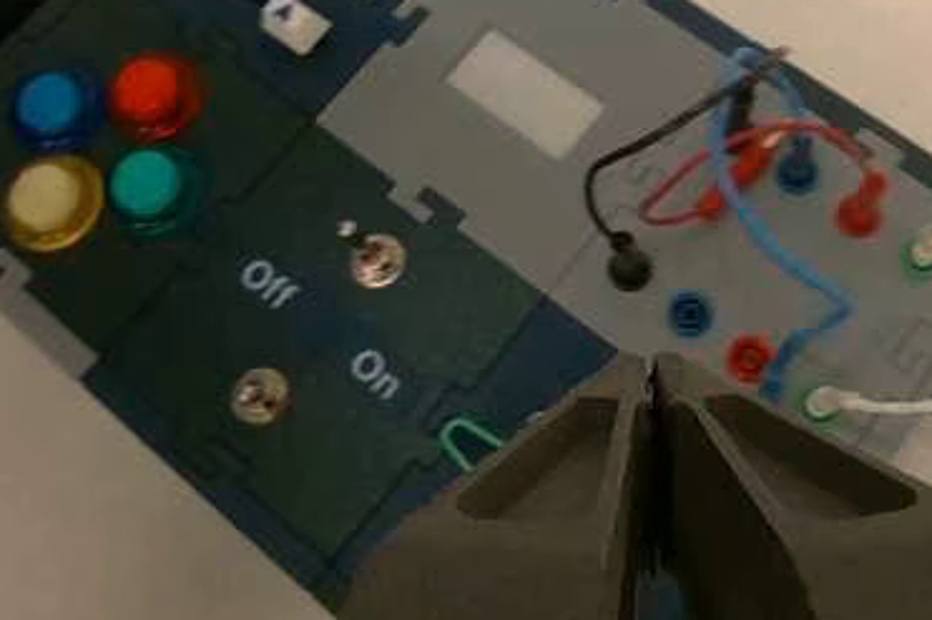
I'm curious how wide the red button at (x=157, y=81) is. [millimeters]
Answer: 29 millimeters
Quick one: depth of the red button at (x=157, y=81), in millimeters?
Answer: 348 millimeters
